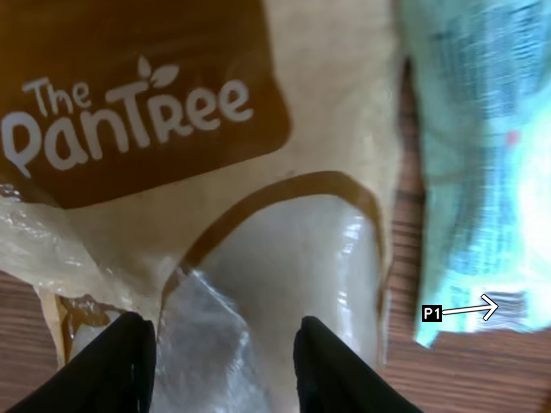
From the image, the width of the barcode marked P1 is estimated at 16 millimeters.
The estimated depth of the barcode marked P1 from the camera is 141 millimeters.
